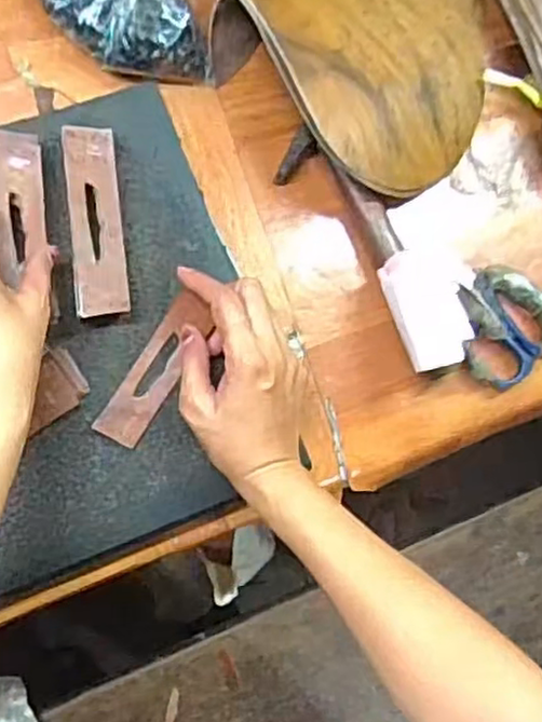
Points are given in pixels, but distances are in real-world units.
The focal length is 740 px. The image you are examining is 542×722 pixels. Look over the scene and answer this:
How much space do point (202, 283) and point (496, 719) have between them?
0.30 meters

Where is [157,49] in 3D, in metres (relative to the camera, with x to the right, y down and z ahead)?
(-0.079, -0.211, 0.530)

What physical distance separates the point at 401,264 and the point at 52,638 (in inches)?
38.97

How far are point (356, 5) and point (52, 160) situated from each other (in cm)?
24.7

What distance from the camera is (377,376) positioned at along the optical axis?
22.11 inches

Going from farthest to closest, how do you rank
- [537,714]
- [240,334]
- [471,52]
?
[471,52] → [240,334] → [537,714]

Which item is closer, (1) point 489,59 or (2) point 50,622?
(1) point 489,59

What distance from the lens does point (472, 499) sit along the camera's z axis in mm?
1254

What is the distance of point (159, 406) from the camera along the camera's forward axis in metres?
0.50

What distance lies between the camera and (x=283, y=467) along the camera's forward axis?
1.495ft

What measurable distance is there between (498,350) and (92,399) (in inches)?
12.15

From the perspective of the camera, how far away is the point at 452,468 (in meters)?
1.26

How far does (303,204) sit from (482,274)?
0.485 ft

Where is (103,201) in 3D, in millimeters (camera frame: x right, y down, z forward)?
(-111, -103, 500)

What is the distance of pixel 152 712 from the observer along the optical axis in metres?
0.75

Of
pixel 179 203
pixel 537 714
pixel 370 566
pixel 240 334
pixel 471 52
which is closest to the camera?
pixel 537 714

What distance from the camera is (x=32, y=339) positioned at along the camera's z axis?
1.330 ft

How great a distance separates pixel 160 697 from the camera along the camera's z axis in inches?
29.80

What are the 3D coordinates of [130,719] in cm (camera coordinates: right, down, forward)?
(-15.1, 38.4, 74.8)

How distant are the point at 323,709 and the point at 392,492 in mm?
570

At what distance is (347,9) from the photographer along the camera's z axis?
1.820ft

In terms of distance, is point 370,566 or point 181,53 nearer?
point 370,566

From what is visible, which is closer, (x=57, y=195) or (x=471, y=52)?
(x=57, y=195)
